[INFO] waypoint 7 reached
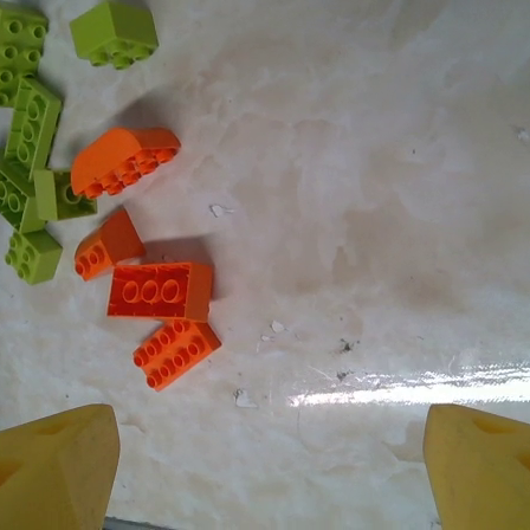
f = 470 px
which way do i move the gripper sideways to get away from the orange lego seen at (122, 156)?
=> right
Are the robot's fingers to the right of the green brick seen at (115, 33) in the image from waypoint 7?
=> yes
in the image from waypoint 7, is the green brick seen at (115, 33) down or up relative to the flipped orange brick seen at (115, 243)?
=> up
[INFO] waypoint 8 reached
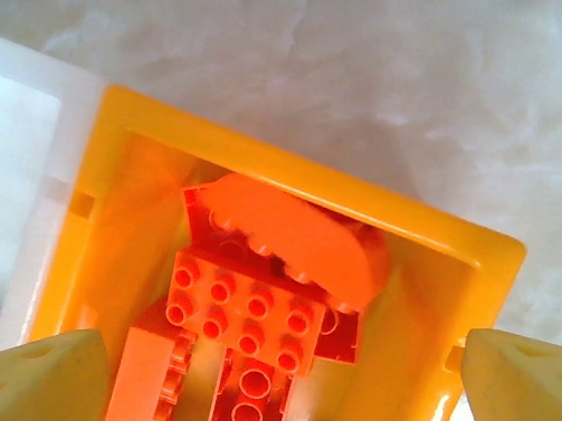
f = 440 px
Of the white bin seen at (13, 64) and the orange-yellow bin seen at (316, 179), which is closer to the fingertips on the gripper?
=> orange-yellow bin
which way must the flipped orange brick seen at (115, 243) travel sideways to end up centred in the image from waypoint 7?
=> right
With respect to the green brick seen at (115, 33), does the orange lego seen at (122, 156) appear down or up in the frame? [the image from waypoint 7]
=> down
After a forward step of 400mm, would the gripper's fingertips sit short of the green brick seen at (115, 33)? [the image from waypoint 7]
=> no
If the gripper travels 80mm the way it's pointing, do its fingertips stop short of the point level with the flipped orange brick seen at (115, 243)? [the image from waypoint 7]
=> yes
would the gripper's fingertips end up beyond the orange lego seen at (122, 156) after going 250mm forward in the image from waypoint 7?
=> yes
